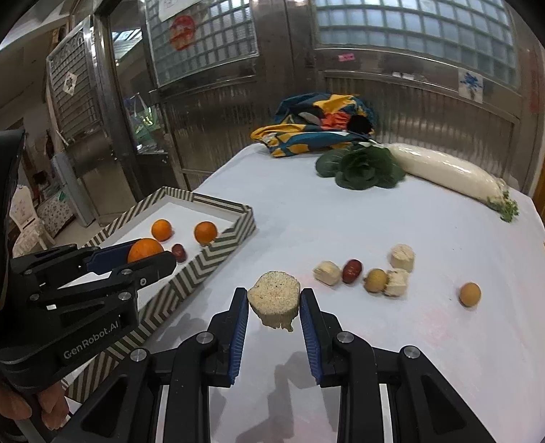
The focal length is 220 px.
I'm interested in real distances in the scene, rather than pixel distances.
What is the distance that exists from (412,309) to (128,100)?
6.801ft

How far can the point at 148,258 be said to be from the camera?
133mm

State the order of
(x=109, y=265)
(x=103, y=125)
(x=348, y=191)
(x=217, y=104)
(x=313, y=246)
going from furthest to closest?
(x=103, y=125) > (x=217, y=104) > (x=348, y=191) > (x=313, y=246) > (x=109, y=265)

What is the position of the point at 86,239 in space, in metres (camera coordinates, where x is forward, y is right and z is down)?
(1.877, -2.124, 0.157)

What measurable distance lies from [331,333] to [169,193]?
1.330 feet

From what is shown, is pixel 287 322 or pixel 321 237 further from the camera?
pixel 321 237

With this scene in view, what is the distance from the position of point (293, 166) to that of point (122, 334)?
1.480 feet

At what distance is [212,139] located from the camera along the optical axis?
947mm

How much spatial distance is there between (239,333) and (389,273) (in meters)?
0.171

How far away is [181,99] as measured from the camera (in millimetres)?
879

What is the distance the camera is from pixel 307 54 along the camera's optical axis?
52.6cm

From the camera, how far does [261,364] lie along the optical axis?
163 mm

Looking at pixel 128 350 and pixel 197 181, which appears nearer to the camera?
pixel 128 350

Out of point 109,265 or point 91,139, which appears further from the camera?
point 91,139

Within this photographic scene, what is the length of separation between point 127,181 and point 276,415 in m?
2.059

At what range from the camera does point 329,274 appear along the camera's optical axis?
0.212 m

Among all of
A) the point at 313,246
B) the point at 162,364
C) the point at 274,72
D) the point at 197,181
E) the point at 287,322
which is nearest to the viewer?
the point at 162,364

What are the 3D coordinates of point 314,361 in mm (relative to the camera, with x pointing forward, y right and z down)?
(70, 16, 52)

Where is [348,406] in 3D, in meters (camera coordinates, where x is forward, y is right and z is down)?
(0.043, 0.022, 0.051)

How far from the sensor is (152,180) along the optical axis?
5.639ft

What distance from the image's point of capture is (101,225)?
205.6cm

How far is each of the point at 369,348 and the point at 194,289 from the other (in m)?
0.215

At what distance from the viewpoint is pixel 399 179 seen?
379mm
